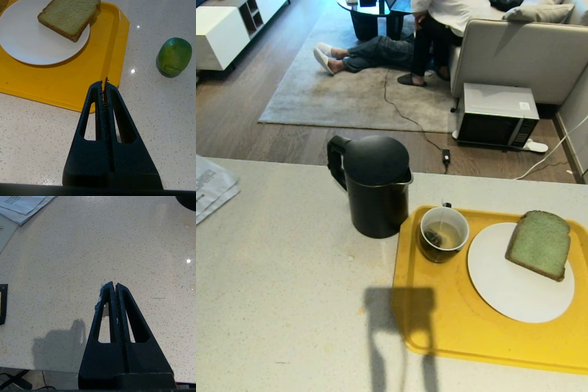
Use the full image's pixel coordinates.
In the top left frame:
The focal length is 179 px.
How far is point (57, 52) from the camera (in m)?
0.37
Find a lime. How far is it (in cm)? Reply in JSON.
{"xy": [174, 55], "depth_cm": 34.3}
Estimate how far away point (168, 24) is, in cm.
44.0
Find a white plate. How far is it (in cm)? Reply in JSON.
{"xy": [23, 43], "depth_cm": 37.3}
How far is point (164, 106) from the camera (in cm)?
35.2
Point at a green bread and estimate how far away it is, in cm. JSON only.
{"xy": [70, 15], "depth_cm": 40.1}
